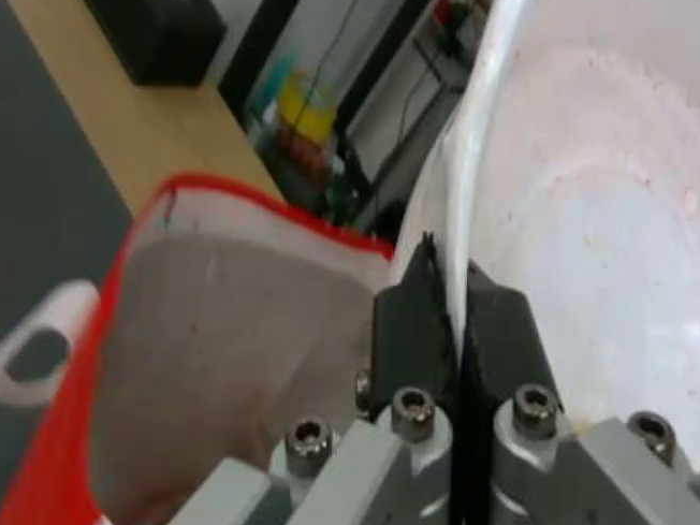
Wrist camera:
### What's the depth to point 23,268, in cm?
Somewhere near 52.6cm.

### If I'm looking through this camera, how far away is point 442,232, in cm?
It's about 12.1cm away.

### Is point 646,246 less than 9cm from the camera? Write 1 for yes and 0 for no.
0

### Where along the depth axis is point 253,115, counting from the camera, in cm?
The camera is 113.7cm from point 253,115.

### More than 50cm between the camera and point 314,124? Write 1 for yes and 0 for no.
1

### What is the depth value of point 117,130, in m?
0.697m or so.

